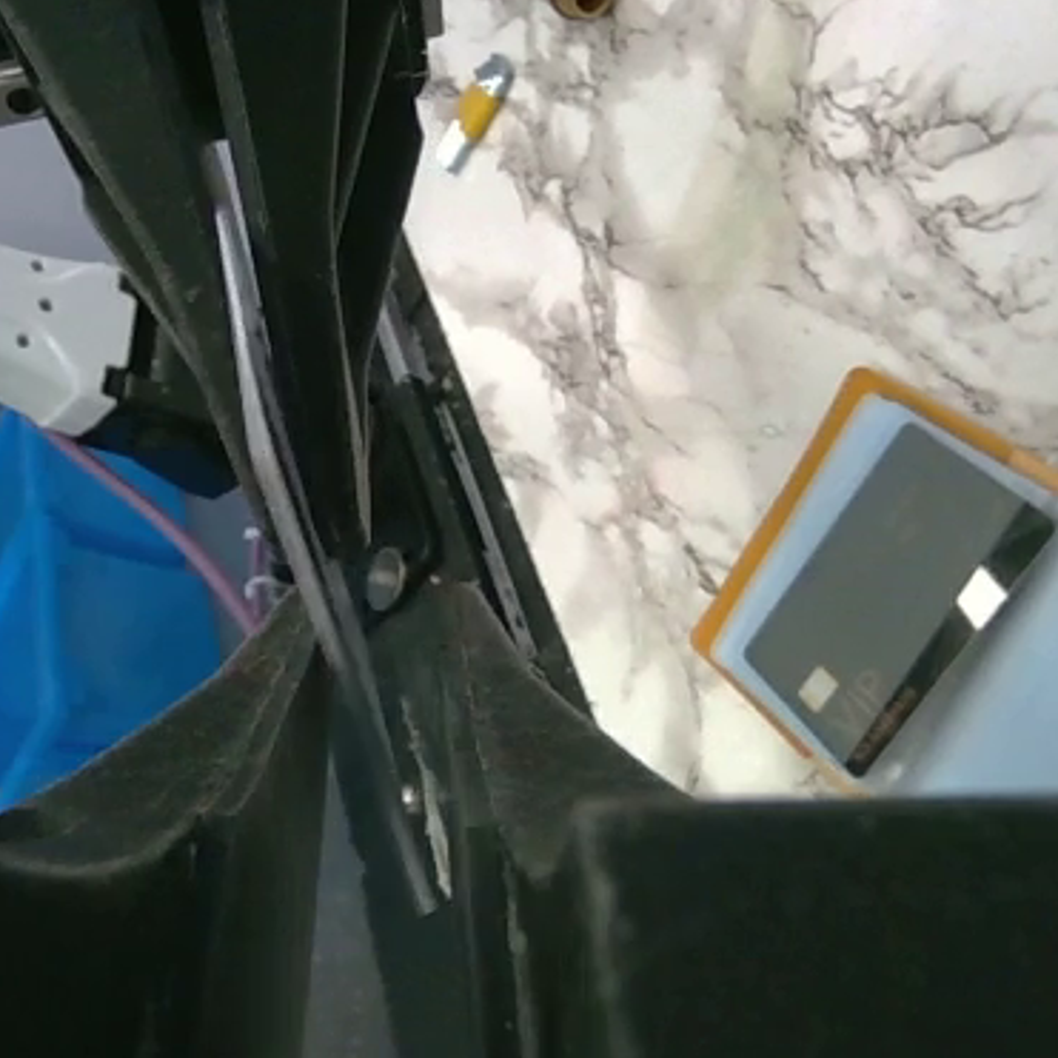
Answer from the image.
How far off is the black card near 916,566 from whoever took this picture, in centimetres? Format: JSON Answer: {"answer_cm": 29.9}
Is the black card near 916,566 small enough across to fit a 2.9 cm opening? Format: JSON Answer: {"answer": false}
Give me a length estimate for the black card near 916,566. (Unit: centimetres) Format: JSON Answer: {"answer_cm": 8.4}
